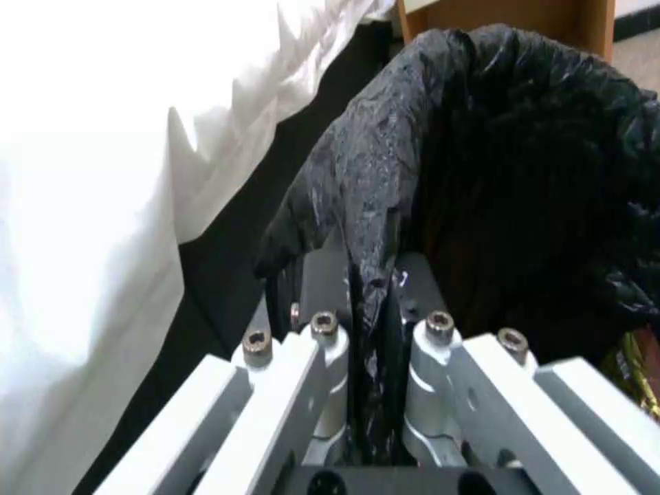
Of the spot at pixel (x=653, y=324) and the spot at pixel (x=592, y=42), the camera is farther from the spot at pixel (x=592, y=42).
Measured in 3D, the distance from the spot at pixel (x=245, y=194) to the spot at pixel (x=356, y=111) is 254 mm.
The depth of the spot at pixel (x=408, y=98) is 127 mm.
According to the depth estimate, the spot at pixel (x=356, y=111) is 135 mm from the camera.
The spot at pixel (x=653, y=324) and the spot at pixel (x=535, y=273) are 65 mm apart.
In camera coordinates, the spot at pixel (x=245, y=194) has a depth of 367 mm.
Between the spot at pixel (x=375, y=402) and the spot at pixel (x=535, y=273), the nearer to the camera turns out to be the spot at pixel (x=375, y=402).
